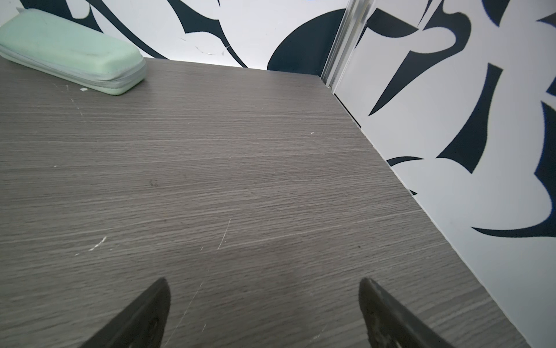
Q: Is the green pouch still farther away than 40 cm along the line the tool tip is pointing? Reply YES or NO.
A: NO
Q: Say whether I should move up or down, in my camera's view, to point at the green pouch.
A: up
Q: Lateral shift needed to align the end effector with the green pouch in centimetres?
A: left 27.5
